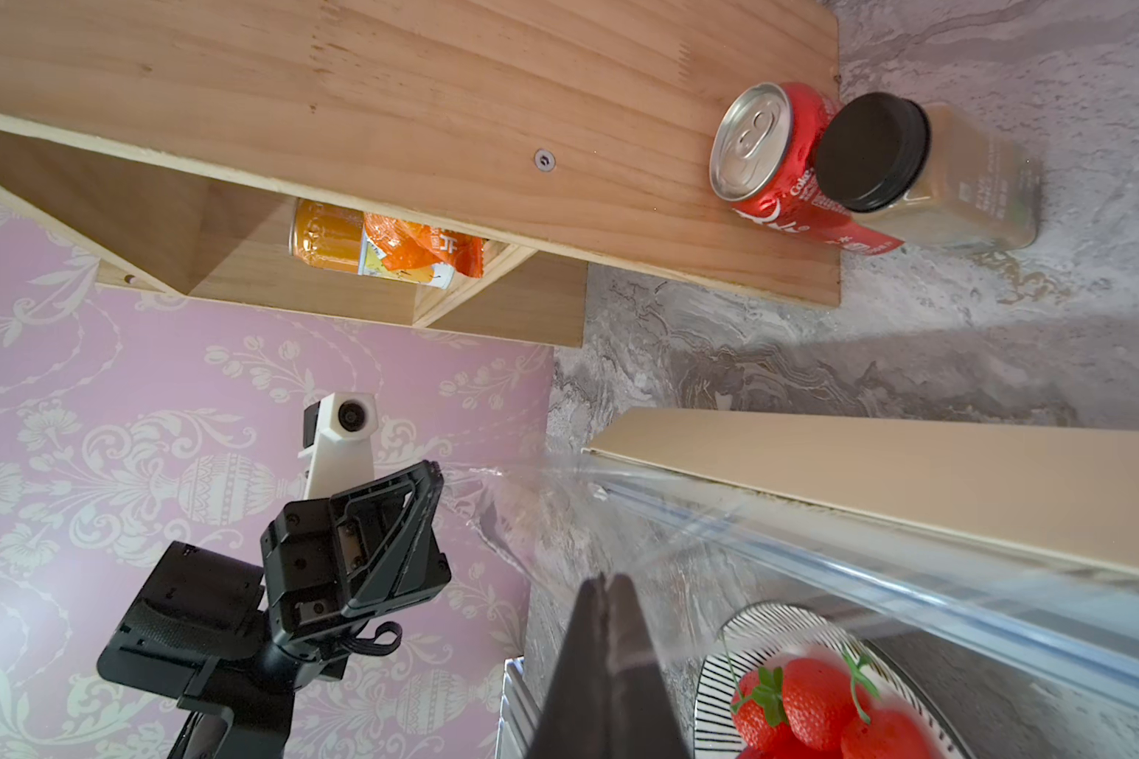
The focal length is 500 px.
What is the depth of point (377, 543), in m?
0.304
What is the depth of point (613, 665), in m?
0.072
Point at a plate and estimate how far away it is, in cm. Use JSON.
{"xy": [772, 621], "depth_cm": 30.0}
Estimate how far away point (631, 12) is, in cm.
26.6
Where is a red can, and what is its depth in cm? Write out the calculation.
Pixel: (778, 118)
Edge pixels: (747, 90), (819, 240)
Size in the image = sqrt((819 - 747)^2 + (240 - 90)^2) = 166 px
True size ≈ 8.2 cm
Distance from the camera = focal length * true size / size in the image = 500 * 8.2 / 166 = 24.7 cm
